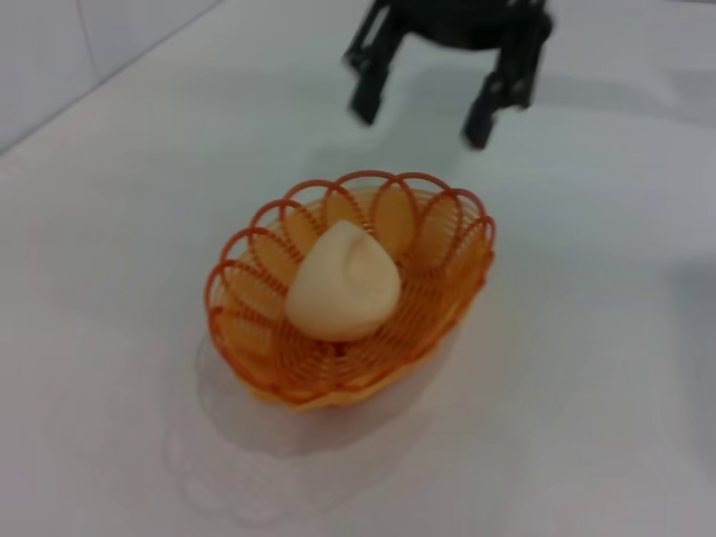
### Which of the pastry or the basket located at (x=252, y=370) would a compact lightbox more easily hold for photographing?
The pastry.

### Is the arm less likely to bump nearby things while moving the basket located at (x=252, y=370) than while moving the pastry?
No.

